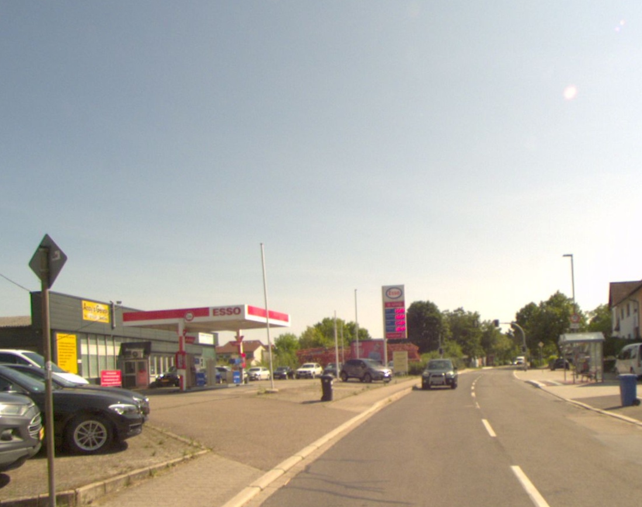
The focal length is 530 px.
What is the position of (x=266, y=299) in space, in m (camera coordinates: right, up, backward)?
(-2.42, -2.31, -25.51)

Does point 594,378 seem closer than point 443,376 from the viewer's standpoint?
Yes

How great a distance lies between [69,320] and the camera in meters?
33.6

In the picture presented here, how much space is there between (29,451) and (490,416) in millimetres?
10015

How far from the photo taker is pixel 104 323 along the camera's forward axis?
37.5m

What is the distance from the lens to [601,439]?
8.47m

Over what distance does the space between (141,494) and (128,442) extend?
1.95 m

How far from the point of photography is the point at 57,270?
18.0 ft

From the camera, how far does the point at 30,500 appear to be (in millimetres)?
5724

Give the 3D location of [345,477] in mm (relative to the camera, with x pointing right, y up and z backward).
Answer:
(356, -3183, -7112)

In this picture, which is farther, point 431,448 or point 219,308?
point 219,308

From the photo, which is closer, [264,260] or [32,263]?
[32,263]

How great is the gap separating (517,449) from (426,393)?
12926mm

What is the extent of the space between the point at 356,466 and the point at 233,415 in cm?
823

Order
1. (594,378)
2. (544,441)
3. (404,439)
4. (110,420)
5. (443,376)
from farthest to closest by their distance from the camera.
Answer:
(443,376)
(594,378)
(404,439)
(544,441)
(110,420)

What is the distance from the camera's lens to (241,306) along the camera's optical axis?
100 ft

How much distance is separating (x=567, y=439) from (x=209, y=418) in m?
9.87

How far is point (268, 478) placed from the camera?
708cm

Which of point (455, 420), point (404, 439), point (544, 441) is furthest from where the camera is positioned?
point (455, 420)

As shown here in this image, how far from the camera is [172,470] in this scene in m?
7.54

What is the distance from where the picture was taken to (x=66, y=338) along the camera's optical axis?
33439 millimetres

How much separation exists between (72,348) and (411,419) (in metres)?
27.6

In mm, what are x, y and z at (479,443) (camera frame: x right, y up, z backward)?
(2818, -3335, -8754)
